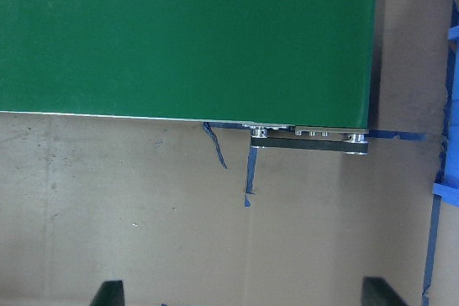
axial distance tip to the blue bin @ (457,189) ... 11.1 in
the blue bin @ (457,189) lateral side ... right
